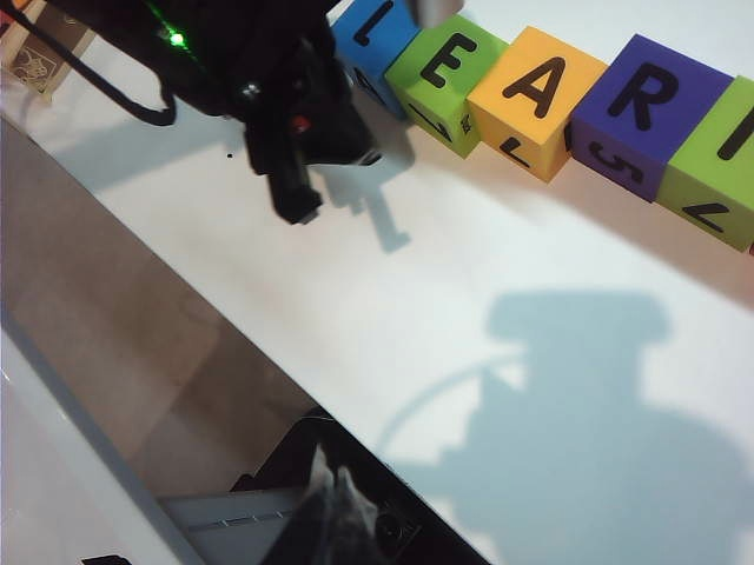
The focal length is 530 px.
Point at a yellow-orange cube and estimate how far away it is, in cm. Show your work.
Location: (522, 102)
Edge pixels: (484, 77), (569, 119)
Span in pixels = sqrt((569 - 484)**2 + (119 - 77)**2) = 95 px
Physical span ~ 5.0 cm
Distance from the camera = focal length * physical span / span in pixels = 530 * 5.0 / 95 = 27.9 cm
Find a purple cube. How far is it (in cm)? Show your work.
Location: (642, 108)
Edge pixels: (597, 81), (685, 138)
Span in pixels = sqrt((685 - 597)**2 + (138 - 81)**2) = 105 px
Physical span ~ 4.9 cm
Distance from the camera = focal length * physical span / span in pixels = 530 * 4.9 / 105 = 24.7 cm
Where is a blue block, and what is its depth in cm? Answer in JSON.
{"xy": [372, 32], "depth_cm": 31.4}
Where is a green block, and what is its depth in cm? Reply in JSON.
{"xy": [432, 77], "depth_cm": 29.4}
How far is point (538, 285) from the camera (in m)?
0.301
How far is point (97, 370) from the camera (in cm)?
152.7
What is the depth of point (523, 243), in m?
0.309
